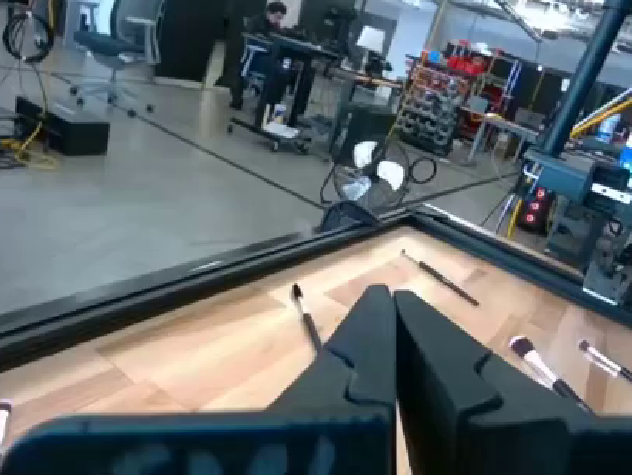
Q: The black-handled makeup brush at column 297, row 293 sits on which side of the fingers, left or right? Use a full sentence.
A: Measured against the claw, the black-handled makeup brush at column 297, row 293 lies left.
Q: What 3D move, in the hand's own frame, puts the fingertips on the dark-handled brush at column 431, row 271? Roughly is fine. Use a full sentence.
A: You'd move 7 cm to the right, 15 cm down and 34 cm forward.
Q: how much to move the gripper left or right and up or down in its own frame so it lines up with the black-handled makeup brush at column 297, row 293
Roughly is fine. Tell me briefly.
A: You'd move 5 cm to the left and 13 cm down.
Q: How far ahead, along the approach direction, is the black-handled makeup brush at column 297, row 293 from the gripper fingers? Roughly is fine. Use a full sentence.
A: In the pointing direction, the distance still to close between the jaws and the black-handled makeup brush at column 297, row 293 is 25 cm.
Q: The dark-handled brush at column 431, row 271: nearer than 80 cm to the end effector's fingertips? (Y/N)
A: Y
